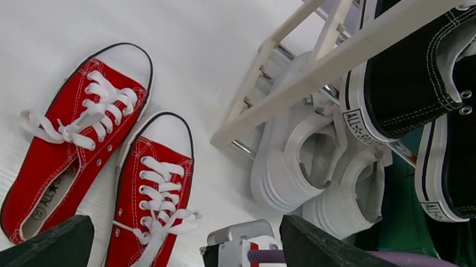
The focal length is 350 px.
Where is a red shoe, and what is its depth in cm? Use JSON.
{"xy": [61, 163], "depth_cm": 32.3}
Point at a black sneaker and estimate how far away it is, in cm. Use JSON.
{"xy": [401, 90], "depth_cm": 24.0}
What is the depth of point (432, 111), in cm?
22.4
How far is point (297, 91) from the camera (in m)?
0.30
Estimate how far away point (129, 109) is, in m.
0.36
